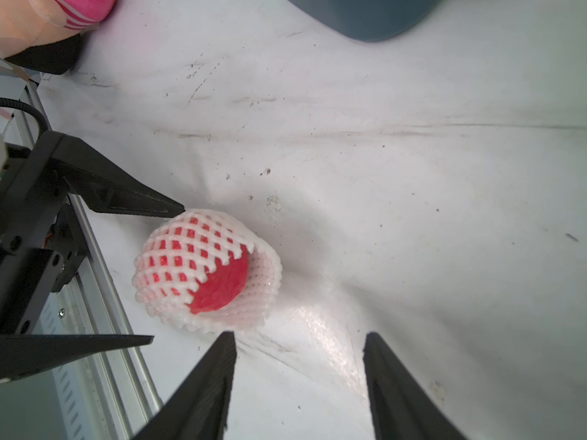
What's the camera's distance to the point at (x=384, y=123)? -> 6.0 inches
depth from camera for the wrapped apple at pixel (x=221, y=285) -> 5.6 inches
Range to the point at (x=262, y=280)? -> 5.9 inches
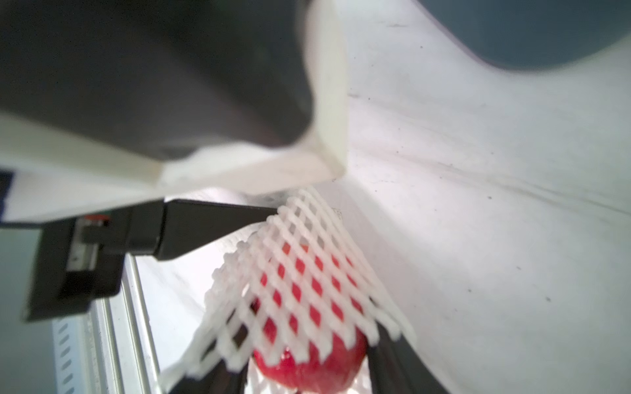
What's the camera's distance to the red apple at pixel (x=308, y=368)? -> 3.0 inches
depth from camera for the point at (x=511, y=143) -> 4.5 inches
Range to the point at (x=368, y=233)? -> 5.3 inches
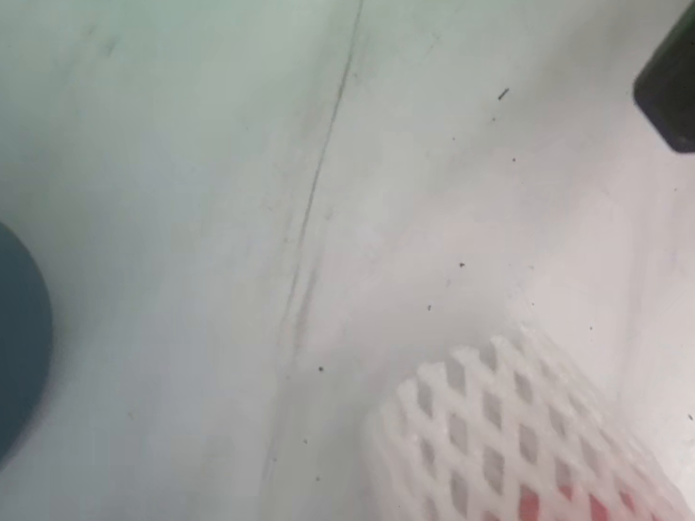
What's the camera's distance to the point at (x=179, y=327)? -> 7.6 inches
depth from camera for the point at (x=639, y=98) -> 3.6 inches
Range to the point at (x=237, y=23)? -> 8.4 inches
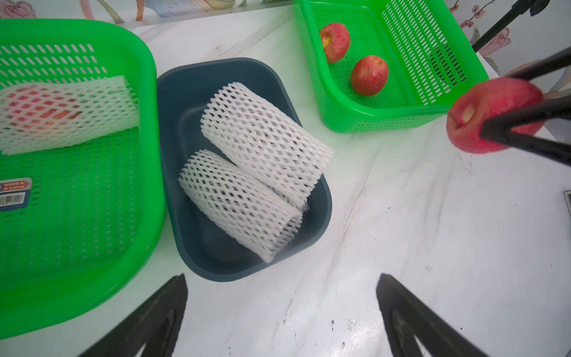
What's the camera's distance to the blue bin at pixel (x=247, y=70)? -> 10.9 inches
depth from camera for the point at (x=440, y=61) -> 13.1 inches
Range to the point at (x=452, y=67)? -> 12.5 inches
